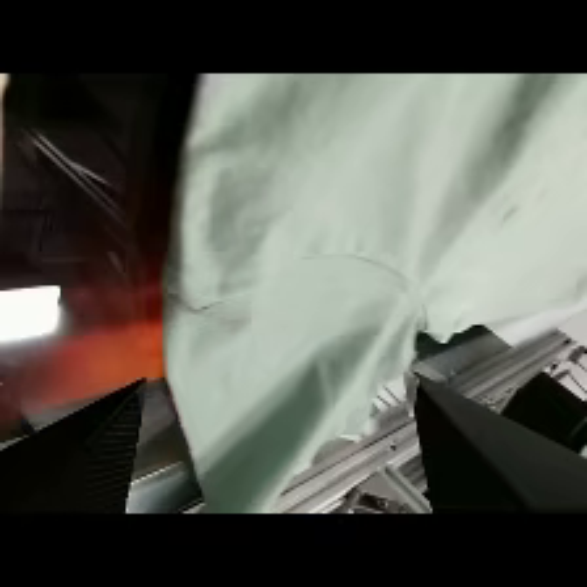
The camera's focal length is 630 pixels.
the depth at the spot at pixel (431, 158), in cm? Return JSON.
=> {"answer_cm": 28.2}
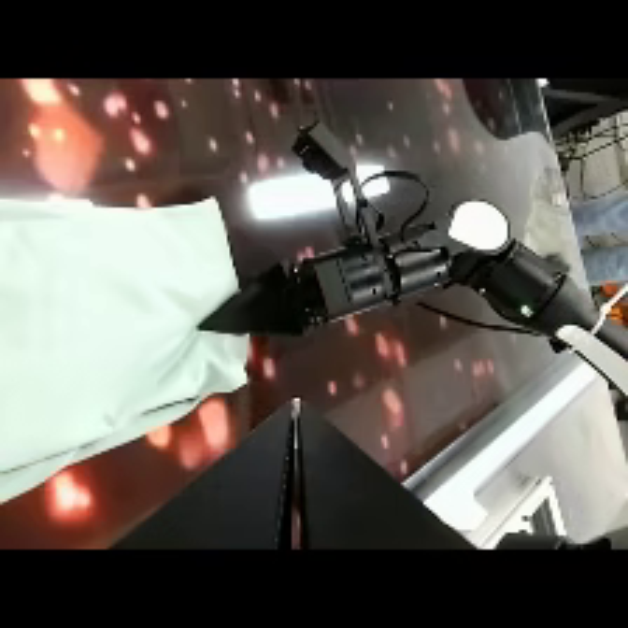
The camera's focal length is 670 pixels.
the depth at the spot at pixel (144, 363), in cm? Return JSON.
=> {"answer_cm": 50.0}
